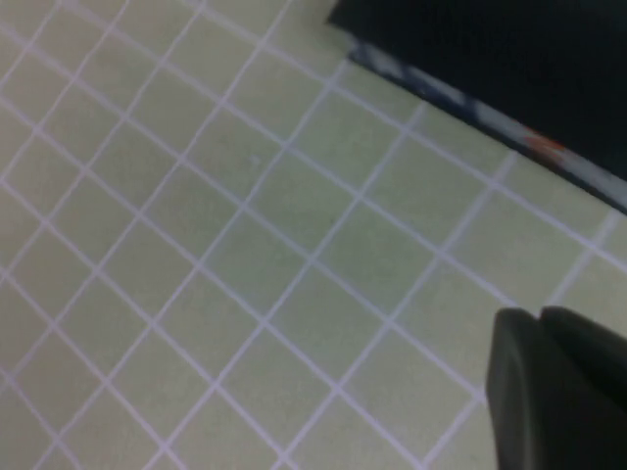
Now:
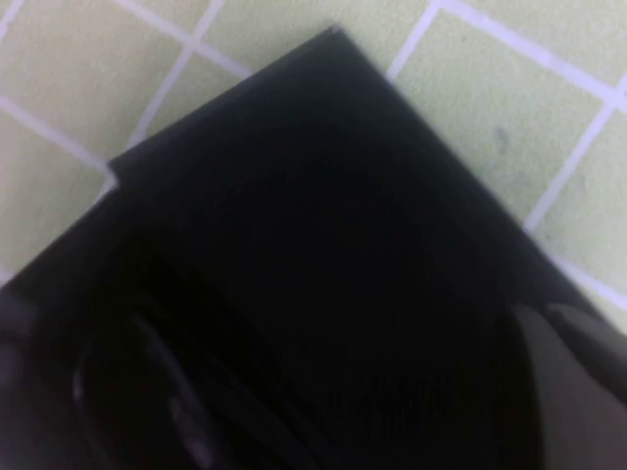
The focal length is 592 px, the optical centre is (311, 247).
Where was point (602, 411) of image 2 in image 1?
on the gripper
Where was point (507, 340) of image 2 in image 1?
on the gripper
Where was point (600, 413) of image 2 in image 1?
on the gripper
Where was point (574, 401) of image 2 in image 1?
on the gripper
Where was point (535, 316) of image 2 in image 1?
on the gripper
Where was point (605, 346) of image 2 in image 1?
on the gripper
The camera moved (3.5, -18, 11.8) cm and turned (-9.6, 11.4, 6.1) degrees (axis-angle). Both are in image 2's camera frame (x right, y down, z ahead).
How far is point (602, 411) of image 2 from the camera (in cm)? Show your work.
In image 1: it moves with the camera, so can't triangulate
Depth by eye ≈ 8.0 cm
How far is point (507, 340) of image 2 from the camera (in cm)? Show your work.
In image 1: it moves with the camera, so can't triangulate
Depth by eye ≈ 10.5 cm
